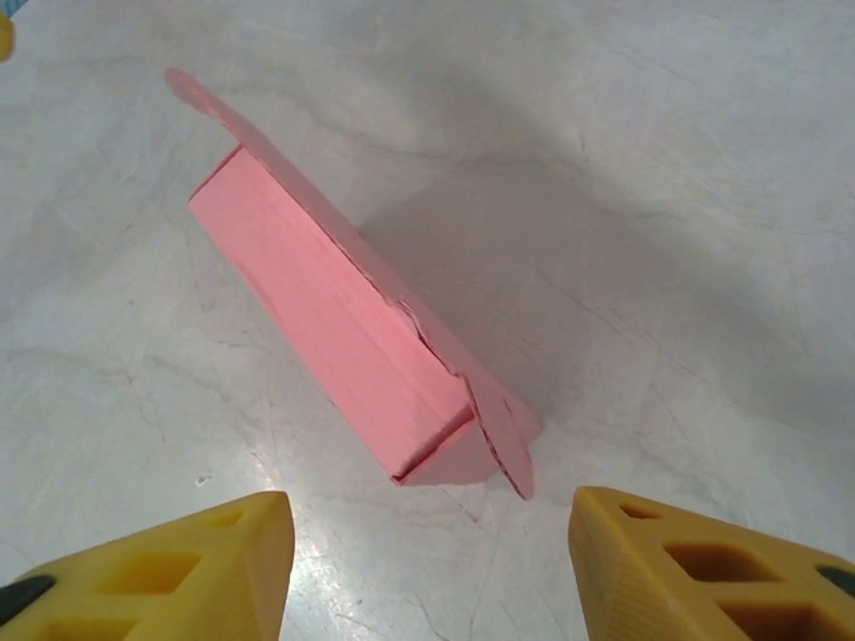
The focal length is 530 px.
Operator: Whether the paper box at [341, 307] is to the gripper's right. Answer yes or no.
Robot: no
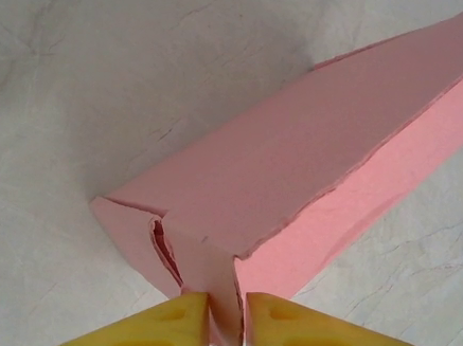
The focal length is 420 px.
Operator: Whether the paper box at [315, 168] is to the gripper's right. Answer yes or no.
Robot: yes
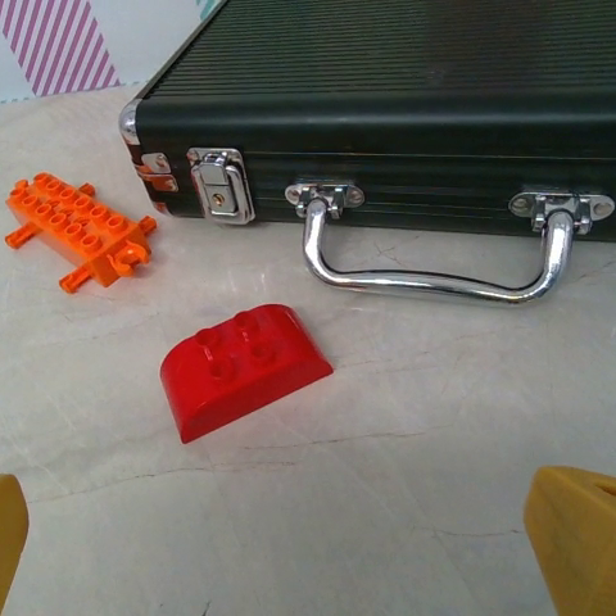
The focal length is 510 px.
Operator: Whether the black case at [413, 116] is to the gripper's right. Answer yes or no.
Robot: yes
